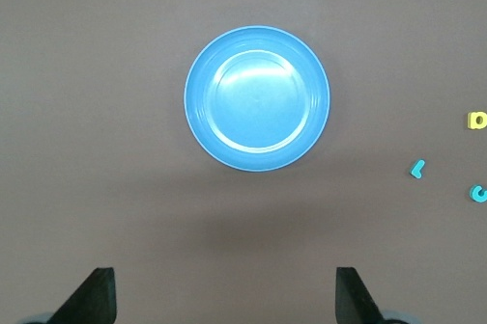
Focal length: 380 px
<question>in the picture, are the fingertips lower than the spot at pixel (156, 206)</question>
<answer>Yes.</answer>
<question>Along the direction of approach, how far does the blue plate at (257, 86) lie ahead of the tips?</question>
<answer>Around 0.369 metres to go.</answer>
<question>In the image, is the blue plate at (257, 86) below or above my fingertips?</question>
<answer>In the image, the blue plate at (257, 86) is above the fingertips.</answer>
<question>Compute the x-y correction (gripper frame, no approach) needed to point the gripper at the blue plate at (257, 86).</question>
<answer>Move 0.020 metres to the right and 0.097 metres up.</answer>
